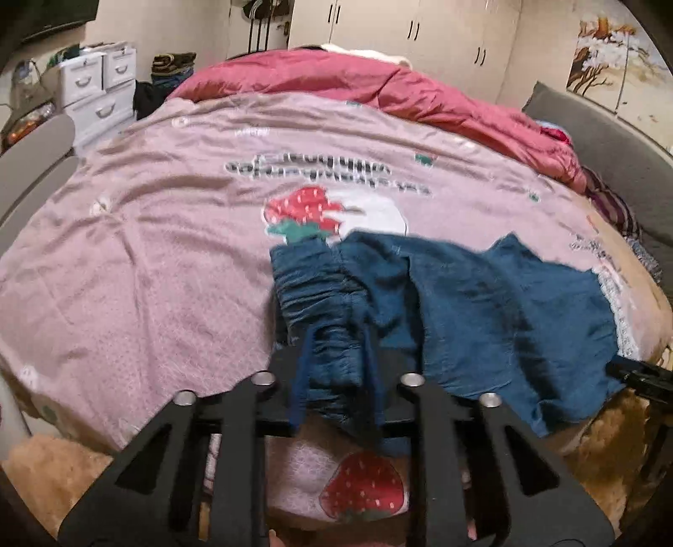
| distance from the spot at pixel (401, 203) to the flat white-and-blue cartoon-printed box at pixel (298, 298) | not in this picture |
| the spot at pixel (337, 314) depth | 0.123 m |
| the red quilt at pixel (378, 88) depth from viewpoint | 0.683 m |
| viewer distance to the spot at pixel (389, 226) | 0.260 m |
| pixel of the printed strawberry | (364, 487) |
